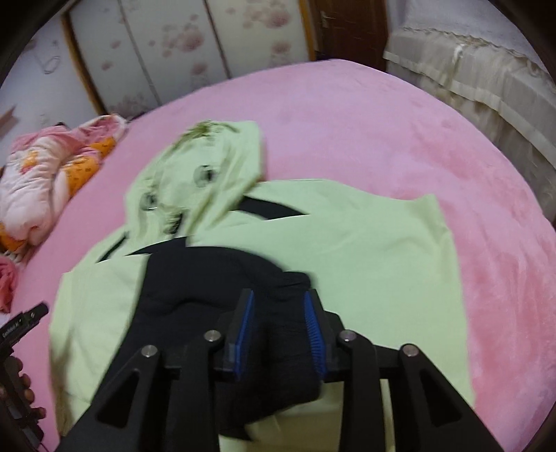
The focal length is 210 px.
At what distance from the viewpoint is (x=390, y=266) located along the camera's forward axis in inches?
6.66

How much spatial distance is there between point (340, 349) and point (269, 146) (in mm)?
332

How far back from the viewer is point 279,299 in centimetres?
16.3

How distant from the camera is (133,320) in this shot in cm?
17.5

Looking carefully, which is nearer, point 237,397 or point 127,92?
point 237,397

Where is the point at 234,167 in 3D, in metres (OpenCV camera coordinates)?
(-0.058, -0.096, 0.274)

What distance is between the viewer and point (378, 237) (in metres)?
0.190

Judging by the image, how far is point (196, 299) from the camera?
0.174 m

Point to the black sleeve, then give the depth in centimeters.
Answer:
(209, 278), 18.1 centimeters

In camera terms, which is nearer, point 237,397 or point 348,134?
point 237,397

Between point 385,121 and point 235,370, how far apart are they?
17.53 inches

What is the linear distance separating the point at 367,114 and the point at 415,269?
1.147ft

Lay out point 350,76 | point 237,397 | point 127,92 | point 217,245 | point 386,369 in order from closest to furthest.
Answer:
point 386,369 → point 237,397 → point 217,245 → point 350,76 → point 127,92

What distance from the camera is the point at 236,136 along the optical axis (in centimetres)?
32.9

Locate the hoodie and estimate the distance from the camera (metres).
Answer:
[365,250], 0.185 metres

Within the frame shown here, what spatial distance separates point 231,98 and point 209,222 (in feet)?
2.051

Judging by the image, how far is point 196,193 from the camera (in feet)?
0.895

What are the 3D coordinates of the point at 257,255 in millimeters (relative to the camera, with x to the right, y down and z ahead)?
(-18, 16, 187)

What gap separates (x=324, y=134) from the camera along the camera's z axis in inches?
13.00
